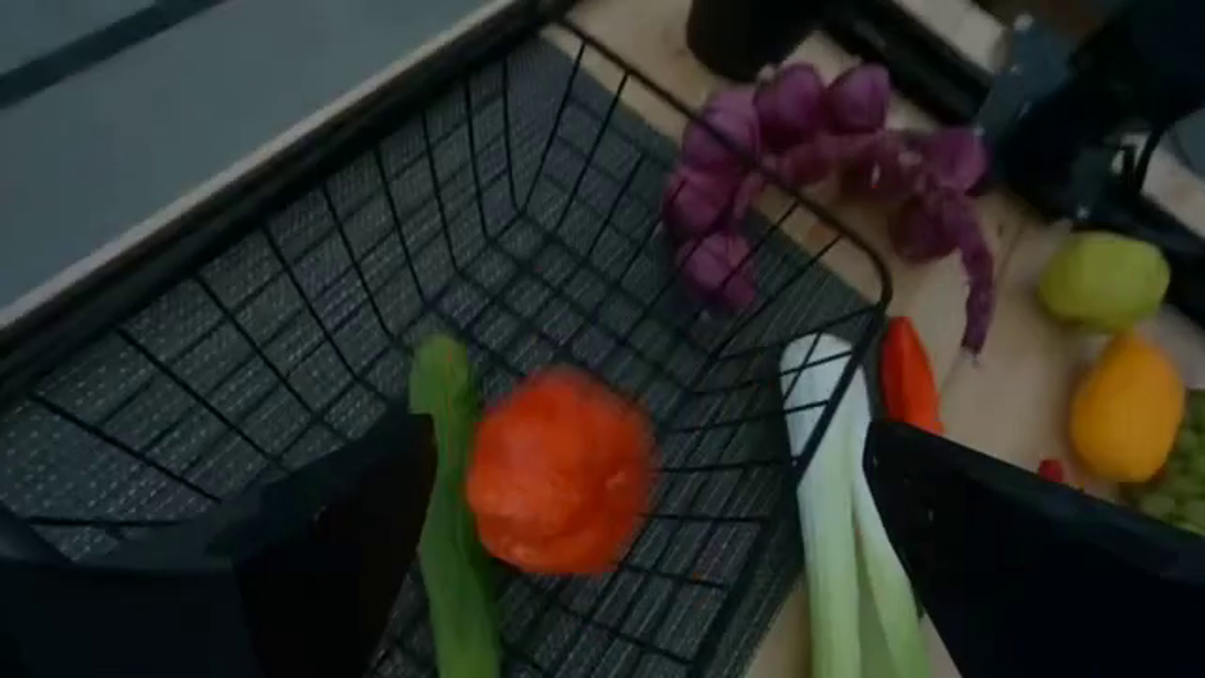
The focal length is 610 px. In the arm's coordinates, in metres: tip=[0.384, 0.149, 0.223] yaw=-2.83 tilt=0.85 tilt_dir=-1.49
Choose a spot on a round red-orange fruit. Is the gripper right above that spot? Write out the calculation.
Round red-orange fruit: at (562, 473)
Spot straight below the gripper: (552, 550)
Offset right in the picture ≈ 0.000 m
Offset up in the picture ≈ 0.023 m
Picture right, in the arm's axes = (cos(yaw), sin(yaw)) = (cos(-2.83), sin(-2.83)) = (-0.952, -0.307)
Picture up, in the arm's axes = (-sin(yaw), cos(yaw)) = (0.307, -0.952)
Move = offset right · picture right + offset up · picture up = 0.000 · (-0.952, -0.307) + 0.023 · (0.307, -0.952) = (0.007, -0.022) m
Target = tip + move = (0.384, 0.149) + (0.007, -0.022) = (0.391, 0.127) m
Length of the move = √(0.007² + (-0.022)²) = 0.023 m
Lined up (within 0.02 m)? 0.023 ≥ 0.02, so no
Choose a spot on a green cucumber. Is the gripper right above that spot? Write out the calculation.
Green cucumber: at (449, 509)
Spot straight below the gripper: (552, 550)
Offset right in the picture ≈ -0.036 m
Offset up in the picture ≈ 0.028 m
Picture right, in the arm's axes = (cos(yaw), sin(yaw)) = (cos(-2.83), sin(-2.83)) = (-0.952, -0.307)
Picture up, in the arm's axes = (-sin(yaw), cos(yaw)) = (0.307, -0.952)
Move = offset right · picture right + offset up · picture up = -0.036 · (-0.952, -0.307) + 0.028 · (0.307, -0.952) = (0.043, -0.016) m
Target = tip + move = (0.384, 0.149) + (0.043, -0.016) = (0.427, 0.133) m
Length of the move = √(0.043² + (-0.016)²) = 0.046 m
Lined up (within 0.02 m)? 0.046 ≥ 0.02, so no
